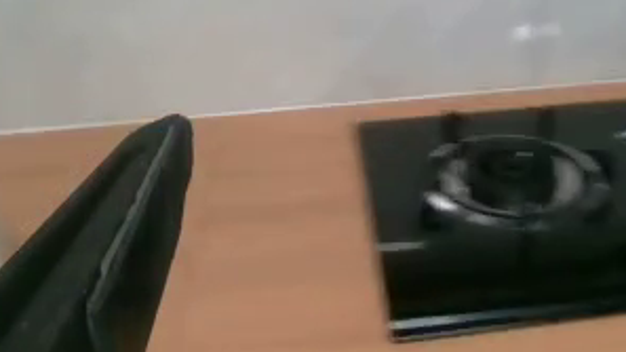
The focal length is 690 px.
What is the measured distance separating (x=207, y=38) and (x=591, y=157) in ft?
1.761

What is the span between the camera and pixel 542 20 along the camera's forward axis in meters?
0.967

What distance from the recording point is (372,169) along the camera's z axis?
84.3cm

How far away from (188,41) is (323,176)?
0.943 feet

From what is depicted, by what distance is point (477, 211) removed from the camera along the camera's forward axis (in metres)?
0.747

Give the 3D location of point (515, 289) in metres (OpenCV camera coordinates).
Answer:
(0.193, 0.109, 0.637)

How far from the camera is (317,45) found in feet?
3.217

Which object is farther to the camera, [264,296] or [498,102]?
[498,102]

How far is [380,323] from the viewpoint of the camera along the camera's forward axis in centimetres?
62.0

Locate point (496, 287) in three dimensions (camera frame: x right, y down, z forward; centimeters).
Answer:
(17.6, 10.7, 64.3)

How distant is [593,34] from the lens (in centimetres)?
98.2

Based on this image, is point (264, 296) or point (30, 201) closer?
point (264, 296)

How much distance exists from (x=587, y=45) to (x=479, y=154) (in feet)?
1.040

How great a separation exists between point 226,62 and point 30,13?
0.840 ft

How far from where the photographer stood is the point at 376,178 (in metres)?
0.828

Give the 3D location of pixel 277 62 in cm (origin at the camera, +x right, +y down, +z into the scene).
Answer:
(-4.8, -16.4, 99.2)

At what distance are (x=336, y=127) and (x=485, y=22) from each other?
267 millimetres

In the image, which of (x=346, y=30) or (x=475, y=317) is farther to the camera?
(x=346, y=30)

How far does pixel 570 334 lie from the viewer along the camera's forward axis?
58.4 centimetres

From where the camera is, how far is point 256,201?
818 mm

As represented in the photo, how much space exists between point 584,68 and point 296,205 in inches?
20.76
